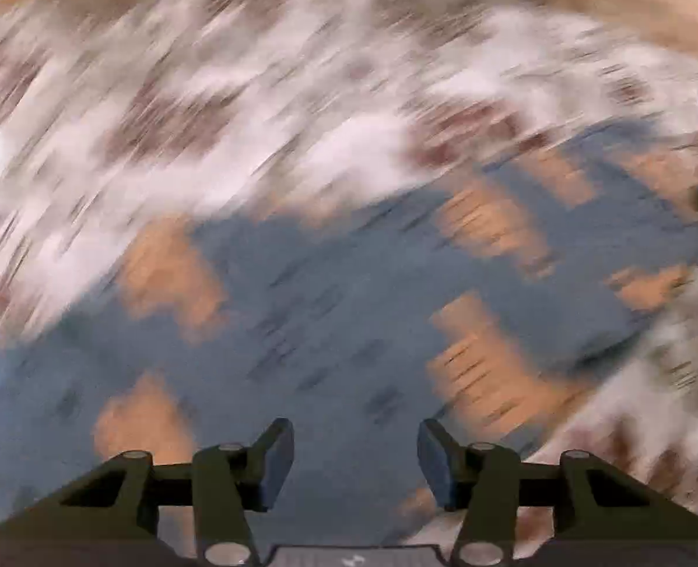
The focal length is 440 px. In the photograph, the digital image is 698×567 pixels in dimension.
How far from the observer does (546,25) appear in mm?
413

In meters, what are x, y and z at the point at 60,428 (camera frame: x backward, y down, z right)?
(-0.174, 0.069, -0.147)

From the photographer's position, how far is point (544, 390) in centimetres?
19.7

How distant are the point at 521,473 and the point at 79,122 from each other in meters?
0.52

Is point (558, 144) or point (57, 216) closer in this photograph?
point (57, 216)

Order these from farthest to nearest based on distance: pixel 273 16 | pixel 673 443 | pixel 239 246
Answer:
pixel 273 16, pixel 239 246, pixel 673 443

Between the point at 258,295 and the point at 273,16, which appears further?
the point at 273,16

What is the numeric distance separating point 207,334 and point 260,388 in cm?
4.3

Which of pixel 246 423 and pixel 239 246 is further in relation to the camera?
pixel 239 246

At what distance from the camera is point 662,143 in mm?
320

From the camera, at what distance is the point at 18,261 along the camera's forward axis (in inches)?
10.15

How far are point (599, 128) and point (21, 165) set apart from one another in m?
0.58

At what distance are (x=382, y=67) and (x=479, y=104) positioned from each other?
0.13 meters

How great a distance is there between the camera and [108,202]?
0.31 meters

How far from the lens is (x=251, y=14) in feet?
1.61

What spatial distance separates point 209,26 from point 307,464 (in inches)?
21.11

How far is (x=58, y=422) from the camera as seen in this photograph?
0.18 meters

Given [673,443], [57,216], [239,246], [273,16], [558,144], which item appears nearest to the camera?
[673,443]

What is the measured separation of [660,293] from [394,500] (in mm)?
211

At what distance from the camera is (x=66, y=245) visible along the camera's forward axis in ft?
0.89

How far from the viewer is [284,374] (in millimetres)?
203

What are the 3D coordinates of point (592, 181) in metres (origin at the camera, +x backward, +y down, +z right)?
(-0.301, -0.086, 0.193)

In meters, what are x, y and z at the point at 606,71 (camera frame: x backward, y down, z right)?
(-0.364, -0.235, 0.271)
